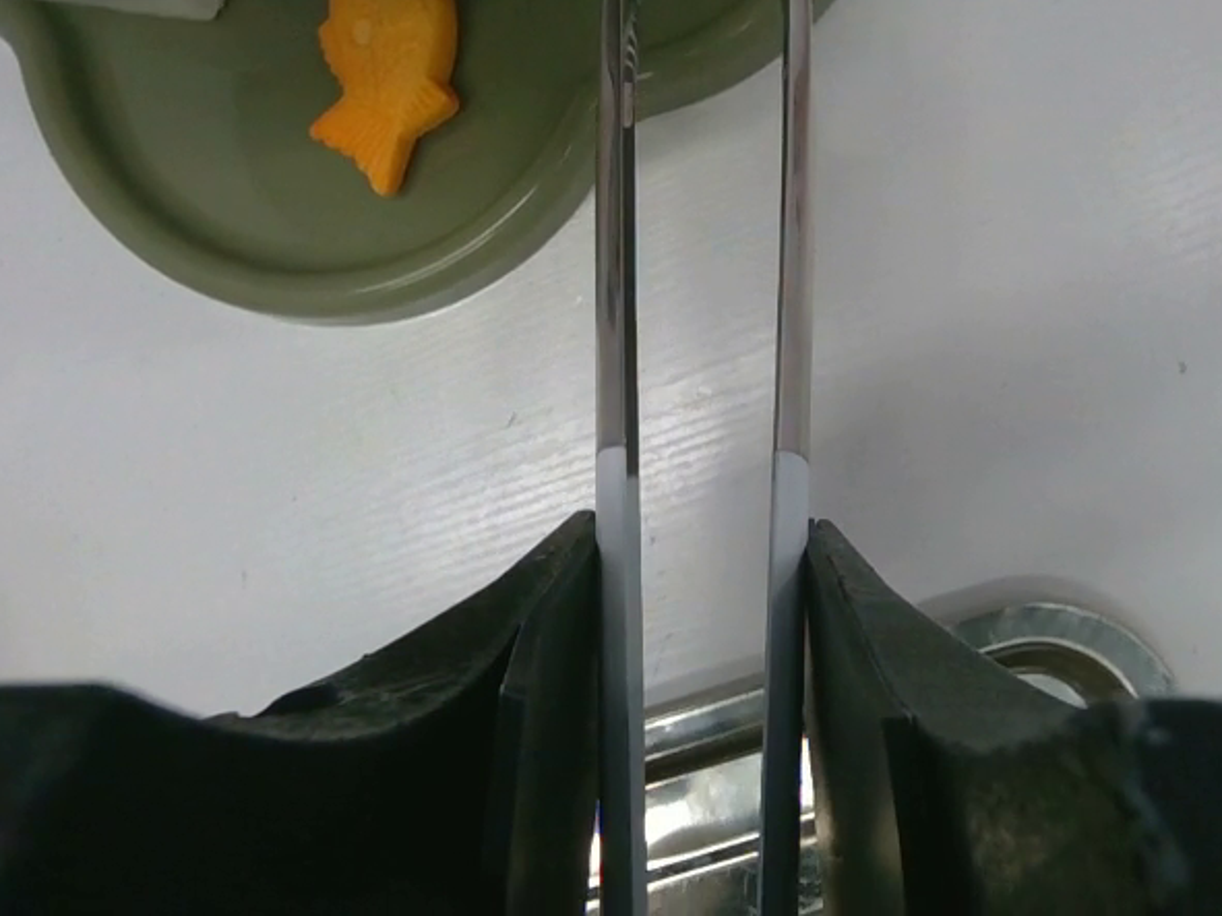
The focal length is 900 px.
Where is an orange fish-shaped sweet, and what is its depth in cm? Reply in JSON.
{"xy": [389, 32], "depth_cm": 22.4}
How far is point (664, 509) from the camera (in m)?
0.236
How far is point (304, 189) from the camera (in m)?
0.237
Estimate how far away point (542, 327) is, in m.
0.239
